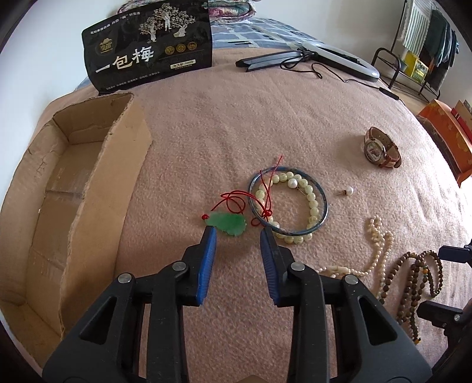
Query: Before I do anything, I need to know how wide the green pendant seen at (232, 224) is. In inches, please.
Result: 0.6 inches, roughly.
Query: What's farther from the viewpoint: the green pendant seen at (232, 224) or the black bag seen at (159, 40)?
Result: Farther: the black bag
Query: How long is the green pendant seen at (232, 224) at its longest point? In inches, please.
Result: I'd put the green pendant seen at (232, 224) at 1.2 inches.
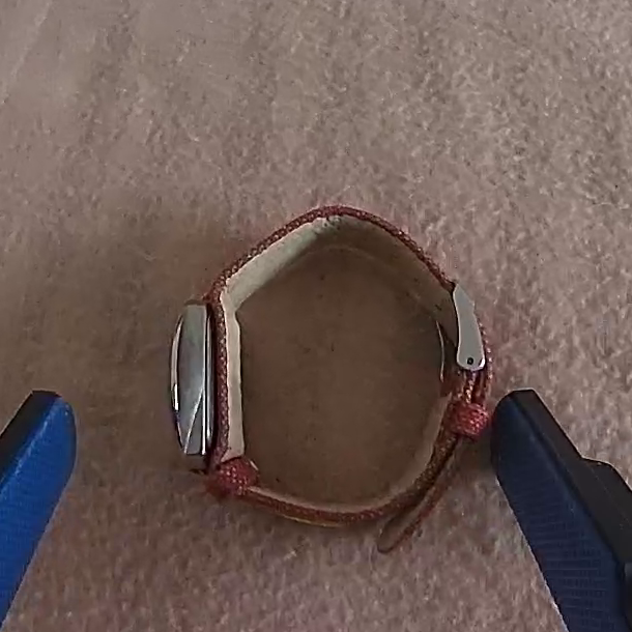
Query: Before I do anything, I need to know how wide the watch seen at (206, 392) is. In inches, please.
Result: 2.2 inches, roughly.
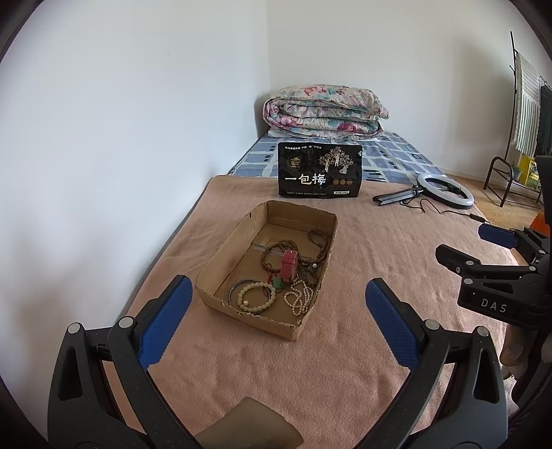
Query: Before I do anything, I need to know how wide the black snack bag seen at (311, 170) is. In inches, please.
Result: 5.9 inches, roughly.
